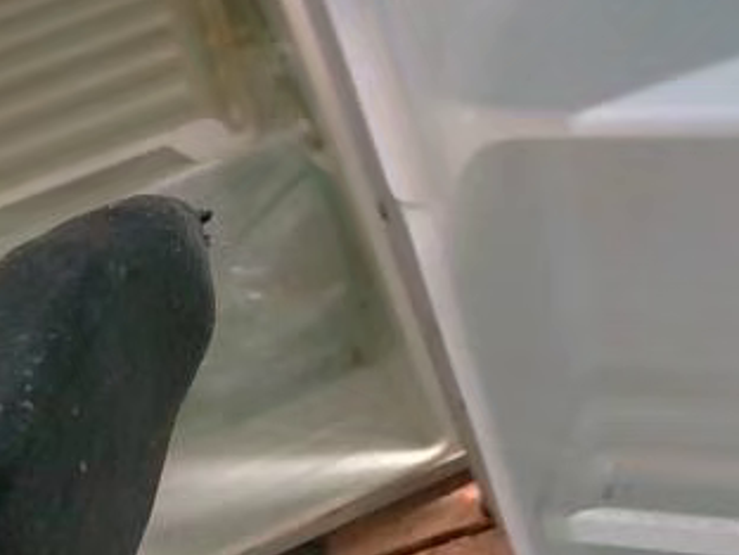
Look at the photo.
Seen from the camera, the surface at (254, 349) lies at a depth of 650 mm.
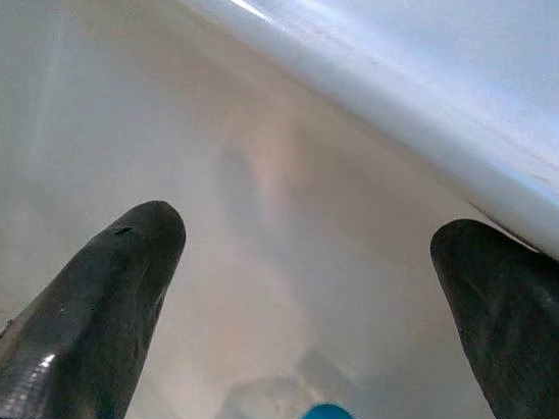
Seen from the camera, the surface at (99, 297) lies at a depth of 62 mm.
